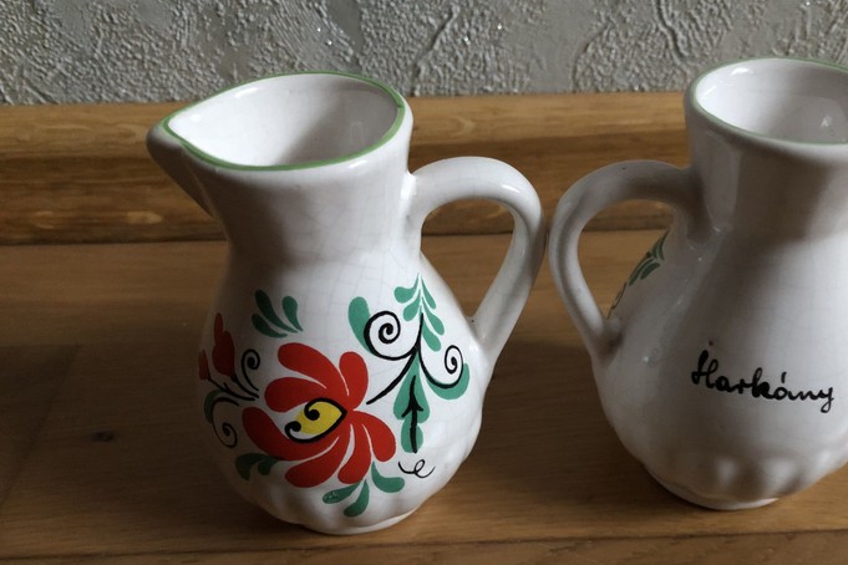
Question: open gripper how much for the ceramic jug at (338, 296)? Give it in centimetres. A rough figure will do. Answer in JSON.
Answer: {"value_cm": 7}

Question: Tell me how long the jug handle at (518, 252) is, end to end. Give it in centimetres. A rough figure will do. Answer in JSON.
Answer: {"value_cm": 5}

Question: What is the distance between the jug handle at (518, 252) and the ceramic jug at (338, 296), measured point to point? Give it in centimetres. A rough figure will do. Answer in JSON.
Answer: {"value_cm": 5}

